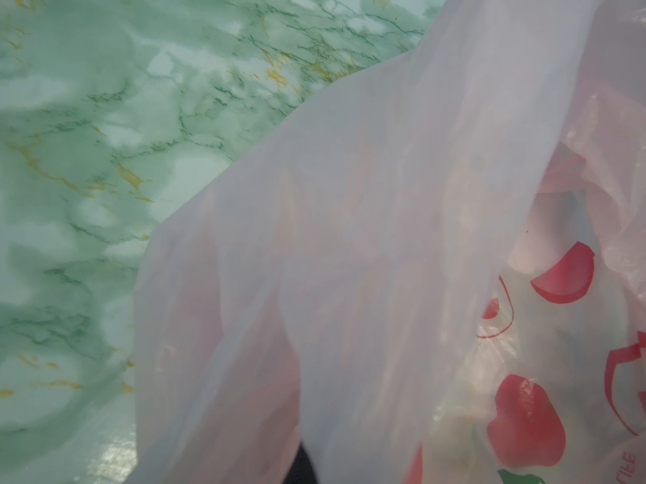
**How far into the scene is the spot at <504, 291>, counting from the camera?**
The depth is 185 mm.

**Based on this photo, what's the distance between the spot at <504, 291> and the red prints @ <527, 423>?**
They're about 78 mm apart.

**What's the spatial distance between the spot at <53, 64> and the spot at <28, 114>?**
Roughly 26 mm.

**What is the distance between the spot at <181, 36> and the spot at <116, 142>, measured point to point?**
Best guess: 67 mm.

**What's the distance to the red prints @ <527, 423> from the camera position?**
Somewhere near 176 mm.

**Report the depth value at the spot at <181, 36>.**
Maybe 148 mm.

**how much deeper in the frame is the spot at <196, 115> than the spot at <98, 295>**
Depth difference is 22 mm.

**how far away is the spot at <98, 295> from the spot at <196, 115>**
About 93 mm.

